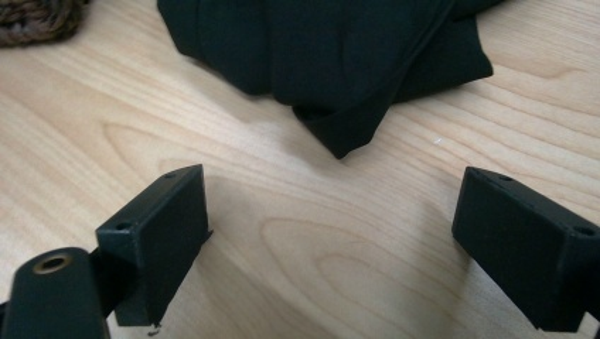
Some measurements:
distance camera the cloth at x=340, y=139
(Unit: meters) Approximately 0.11m.
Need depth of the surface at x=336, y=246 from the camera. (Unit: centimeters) 10cm.
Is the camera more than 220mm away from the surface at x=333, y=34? No
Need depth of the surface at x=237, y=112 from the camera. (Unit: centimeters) Roughly 12cm.
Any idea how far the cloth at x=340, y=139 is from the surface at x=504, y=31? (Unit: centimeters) roughly 11cm
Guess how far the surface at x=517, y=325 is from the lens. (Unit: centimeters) 9cm, roughly.
